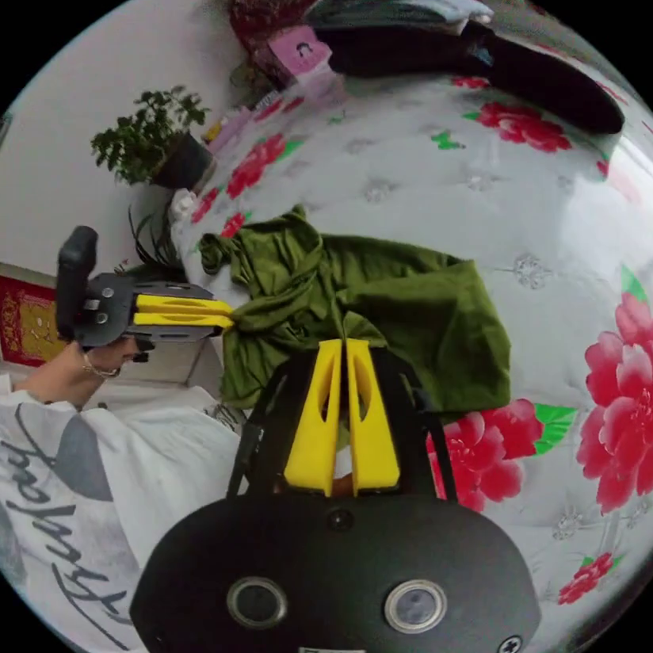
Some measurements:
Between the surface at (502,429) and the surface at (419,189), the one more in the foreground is the surface at (502,429).
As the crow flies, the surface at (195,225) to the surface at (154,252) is 80.7 centimetres.
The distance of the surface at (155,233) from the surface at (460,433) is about 179.5 centimetres.
